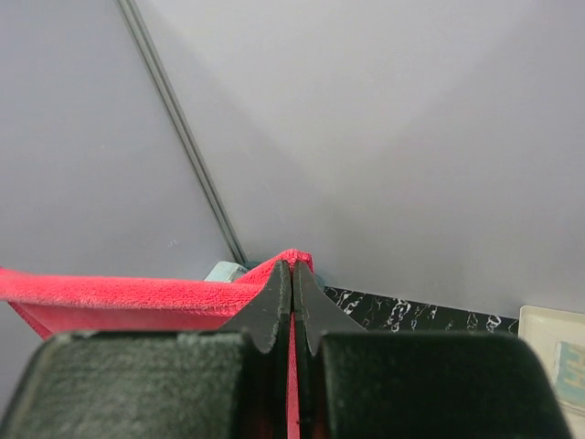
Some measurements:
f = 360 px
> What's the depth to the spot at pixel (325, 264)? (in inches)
~40.5 inches
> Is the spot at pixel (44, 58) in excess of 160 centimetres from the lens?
No
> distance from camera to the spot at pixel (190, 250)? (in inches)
~40.9 inches
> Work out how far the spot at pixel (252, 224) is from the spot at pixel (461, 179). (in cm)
~60.5 centimetres
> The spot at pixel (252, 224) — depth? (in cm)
~108.3 centimetres
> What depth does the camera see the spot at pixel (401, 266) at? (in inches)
~35.1 inches
